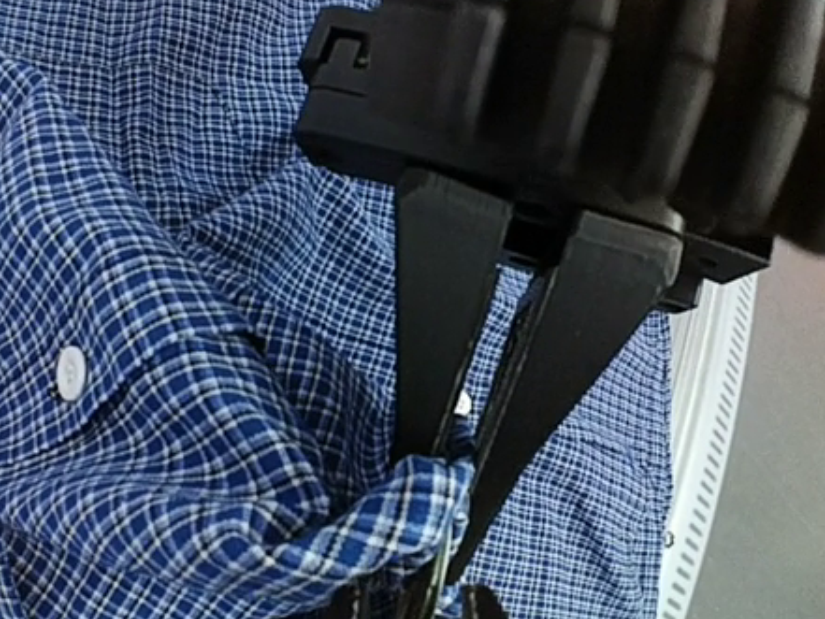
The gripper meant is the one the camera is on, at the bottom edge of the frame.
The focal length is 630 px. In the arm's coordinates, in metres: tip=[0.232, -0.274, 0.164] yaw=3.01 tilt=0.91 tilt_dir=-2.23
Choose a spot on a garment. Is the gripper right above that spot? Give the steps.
Garment: at (96, 316)
Going straight down, the gripper lands at: (195, 536)
Error right in the image ≈ -0.048 m
Error up in the image ≈ 0.057 m
Image right, in the arm's axes = (cos(yaw), sin(yaw)) = (cos(3.01), sin(3.01)) = (-0.991, 0.131)
Image up, in the arm's axes = (-sin(yaw), cos(yaw)) = (-0.131, -0.991)
Move = error right × image right + error up × image up = -0.048 × (-0.991, 0.131) + 0.057 × (-0.131, -0.991) = (0.040, -0.063) m
Target = tip + move = (0.232, -0.274) + (0.040, -0.063) = (0.272, -0.337) m
Length of the move = √(0.040² + (-0.063)²) = 0.075 m
Lined up (within 0.02 m)? 0.075 ≥ 0.02, so no
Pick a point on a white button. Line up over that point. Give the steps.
White button: at (72, 363)
Going straight down, the gripper lands at: (195, 536)
Error right in the image ≈ -0.053 m
Error up in the image ≈ 0.047 m
Image right, in the arm's axes = (cos(yaw), sin(yaw)) = (cos(3.01), sin(3.01)) = (-0.991, 0.131)
Image up, in the arm's axes = (-sin(yaw), cos(yaw)) = (-0.131, -0.991)
Move = error right × image right + error up × image up = -0.053 × (-0.991, 0.131) + 0.047 × (-0.131, -0.991) = (0.046, -0.054) m
Target = tip + move = (0.232, -0.274) + (0.046, -0.054) = (0.278, -0.328) m
Length of the move = √(0.046² + (-0.054)²) = 0.071 m
Already lined up (within 0.02 m)? 0.071 ≥ 0.02, so no
